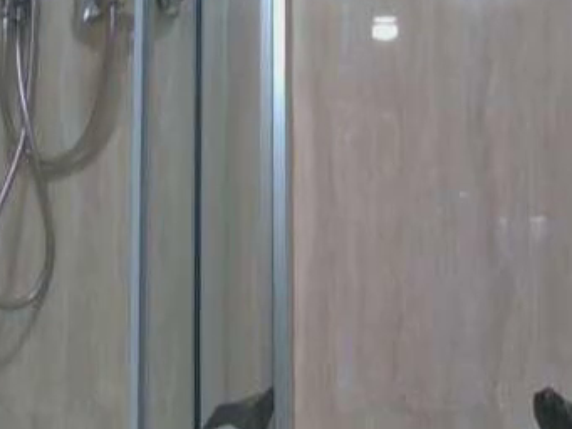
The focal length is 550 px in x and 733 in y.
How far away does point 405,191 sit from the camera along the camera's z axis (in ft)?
3.141

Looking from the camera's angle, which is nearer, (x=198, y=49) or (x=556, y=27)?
(x=198, y=49)

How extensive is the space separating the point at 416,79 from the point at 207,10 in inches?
17.86

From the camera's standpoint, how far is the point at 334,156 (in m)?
0.983

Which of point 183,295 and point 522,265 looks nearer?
point 183,295

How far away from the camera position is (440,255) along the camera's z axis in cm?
94.1

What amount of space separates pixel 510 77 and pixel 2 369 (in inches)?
38.46

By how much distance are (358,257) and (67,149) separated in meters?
0.536

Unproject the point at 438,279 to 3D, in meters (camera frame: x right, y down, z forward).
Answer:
(0.269, 0.087, 0.945)

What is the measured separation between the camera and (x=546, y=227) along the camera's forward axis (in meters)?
0.909

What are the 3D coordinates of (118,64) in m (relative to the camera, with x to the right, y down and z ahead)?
(-0.294, -0.200, 1.053)

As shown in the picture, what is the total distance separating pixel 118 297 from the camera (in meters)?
1.023

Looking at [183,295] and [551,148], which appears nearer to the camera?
[183,295]

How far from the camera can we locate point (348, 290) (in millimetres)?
972

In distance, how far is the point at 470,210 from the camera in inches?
36.79

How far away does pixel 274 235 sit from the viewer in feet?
3.182

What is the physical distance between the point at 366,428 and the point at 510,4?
0.631 meters

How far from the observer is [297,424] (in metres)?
0.979

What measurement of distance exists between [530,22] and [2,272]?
0.997m

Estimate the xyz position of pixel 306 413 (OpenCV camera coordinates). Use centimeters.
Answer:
(3.5, 26.9, 98.8)

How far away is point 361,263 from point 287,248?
0.131 metres
